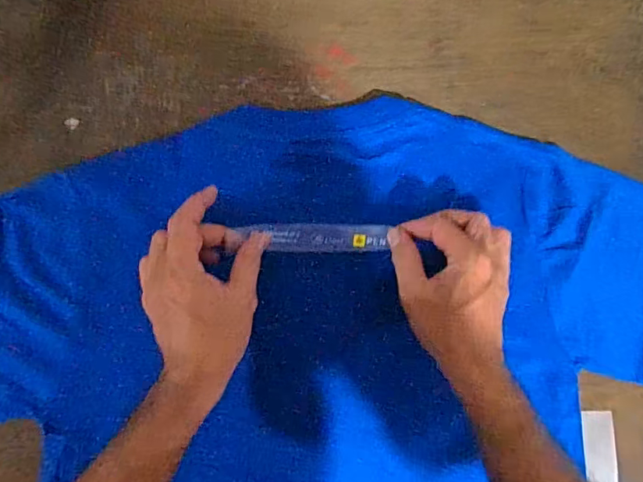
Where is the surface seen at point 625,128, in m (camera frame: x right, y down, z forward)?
(0.301, -0.112, 0.482)

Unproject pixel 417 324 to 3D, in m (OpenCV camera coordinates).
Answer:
(0.074, 0.065, 0.373)

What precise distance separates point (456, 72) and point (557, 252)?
0.199 m

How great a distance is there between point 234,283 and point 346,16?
27.5 cm

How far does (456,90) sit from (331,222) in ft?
0.590

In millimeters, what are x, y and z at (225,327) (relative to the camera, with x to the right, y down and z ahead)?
(-72, 64, 355)

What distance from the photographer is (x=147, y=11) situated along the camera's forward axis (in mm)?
426

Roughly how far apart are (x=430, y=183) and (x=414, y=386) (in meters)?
0.186

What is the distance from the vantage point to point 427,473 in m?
0.425

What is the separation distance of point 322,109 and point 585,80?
26.2 centimetres

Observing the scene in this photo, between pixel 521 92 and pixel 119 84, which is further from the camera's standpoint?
pixel 521 92

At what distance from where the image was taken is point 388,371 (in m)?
0.433

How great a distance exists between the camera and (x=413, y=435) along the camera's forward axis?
0.429 metres

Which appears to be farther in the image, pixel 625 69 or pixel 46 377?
pixel 625 69

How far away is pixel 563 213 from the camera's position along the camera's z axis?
1.515ft

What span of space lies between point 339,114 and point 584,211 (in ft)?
0.830

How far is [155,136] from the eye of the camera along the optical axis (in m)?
0.427

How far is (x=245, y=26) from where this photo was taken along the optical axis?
0.438m

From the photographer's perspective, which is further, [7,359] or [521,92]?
[521,92]

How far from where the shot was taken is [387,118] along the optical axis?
0.452m

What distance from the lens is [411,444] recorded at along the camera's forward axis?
42.9 centimetres
